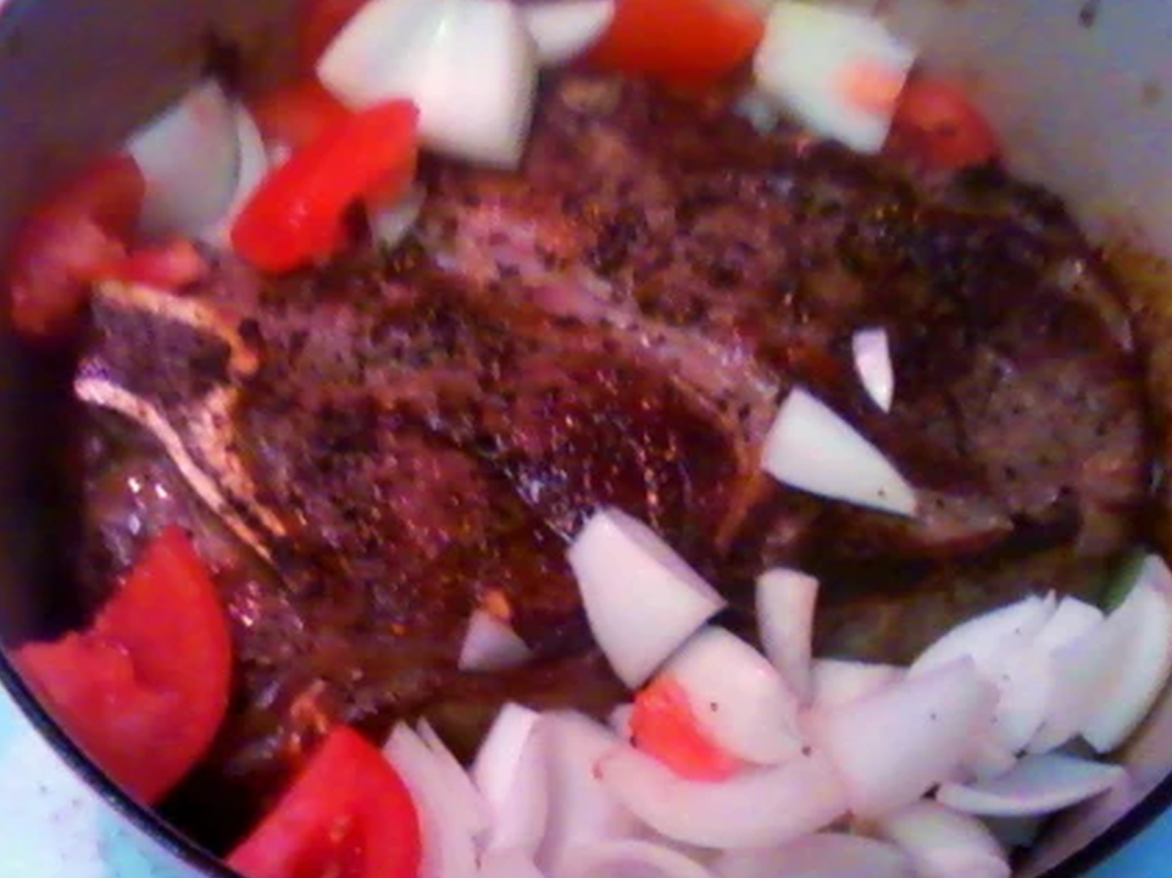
1. What is the real-world size of the seasoned steak at (612,401) at its longest in inches? Number only.
9
2. Estimate, in the real 3D scene, the distance from the seasoned steak at (612,401) to the red tomato slice at (143,673). (in inches) Number only.
4
3. I'd like to know the width of the seasoned steak at (612,401). (in inches) Number only.
5
4. What's the z-distance of the red tomato slice at (143,673) from the camera in inches? Number only.
20
5. Does the red tomato slice at (143,673) surpass 0.7 inches in width? Yes or no?
Yes.
